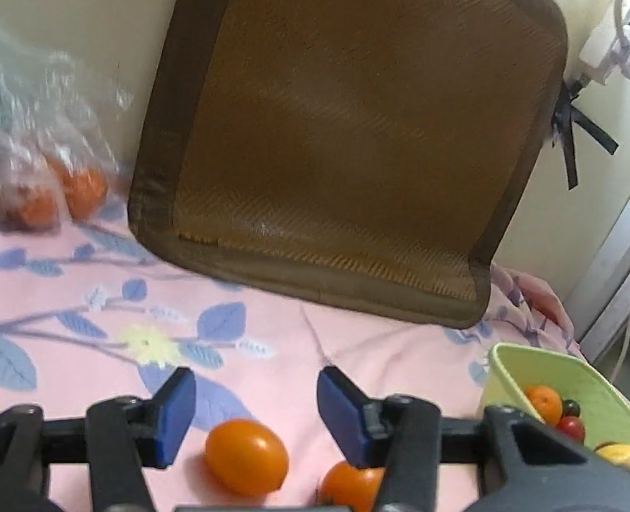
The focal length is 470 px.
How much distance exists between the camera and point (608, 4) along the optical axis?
1.319 ft

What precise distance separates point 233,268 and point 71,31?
220mm

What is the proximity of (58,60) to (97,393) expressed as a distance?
242mm

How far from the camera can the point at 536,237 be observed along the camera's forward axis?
0.558m

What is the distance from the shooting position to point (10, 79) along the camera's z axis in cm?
24.9

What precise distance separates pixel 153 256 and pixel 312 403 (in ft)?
0.507

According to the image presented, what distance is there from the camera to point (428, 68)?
36.8 cm

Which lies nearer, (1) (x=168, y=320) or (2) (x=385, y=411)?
(2) (x=385, y=411)

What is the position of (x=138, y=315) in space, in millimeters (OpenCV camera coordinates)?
(-97, 33, 243)

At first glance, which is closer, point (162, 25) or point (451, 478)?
point (451, 478)

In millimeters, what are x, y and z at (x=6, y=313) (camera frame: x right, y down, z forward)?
(-150, 28, 190)

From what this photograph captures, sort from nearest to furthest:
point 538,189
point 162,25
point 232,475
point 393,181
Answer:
point 232,475, point 162,25, point 393,181, point 538,189

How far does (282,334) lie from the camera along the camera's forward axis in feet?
0.955

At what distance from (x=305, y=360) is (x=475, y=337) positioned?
231 mm

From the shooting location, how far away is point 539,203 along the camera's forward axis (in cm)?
52.7

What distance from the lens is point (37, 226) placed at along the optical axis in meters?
0.261

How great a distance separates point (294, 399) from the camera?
0.239 meters
